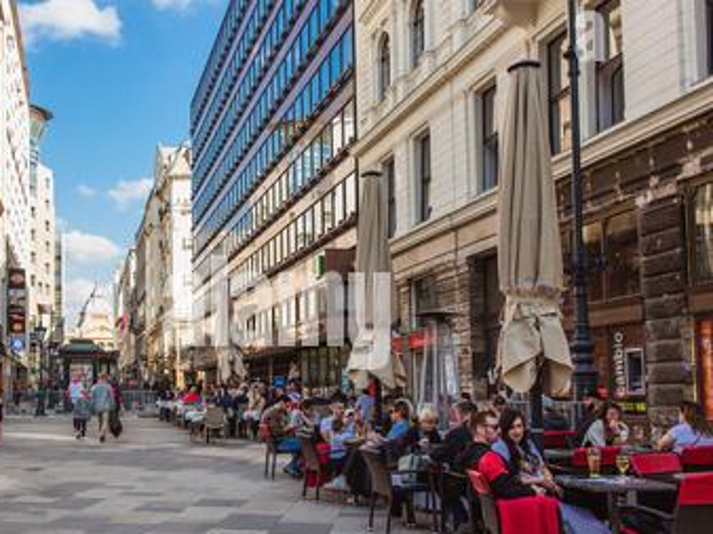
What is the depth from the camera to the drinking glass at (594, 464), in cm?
799.2
